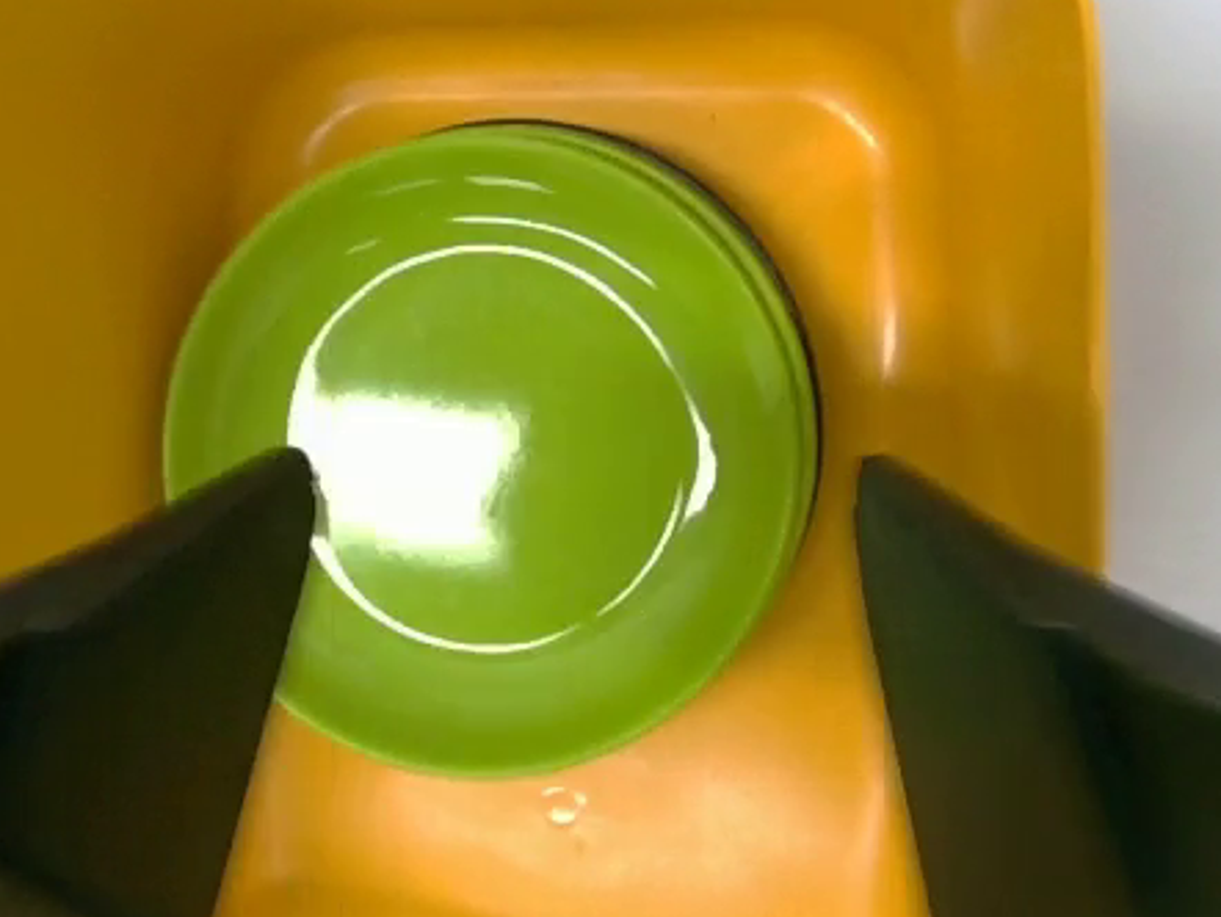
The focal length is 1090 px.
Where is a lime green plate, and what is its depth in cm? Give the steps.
Position in the image: (526, 352)
Opposite edges: (354, 164), (653, 724)
Size in the image = sqrt((653 - 354)^2 + (724 - 164)^2) = 635 px
True size ≈ 14.5 cm
Depth = focal length * true size / size in the image = 1090 * 14.5 / 635 = 24.9 cm
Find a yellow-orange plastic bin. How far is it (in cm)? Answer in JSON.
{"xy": [128, 48], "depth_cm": 23.3}
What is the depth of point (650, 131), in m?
0.276
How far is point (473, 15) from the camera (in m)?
0.261
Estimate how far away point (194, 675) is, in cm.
10.6
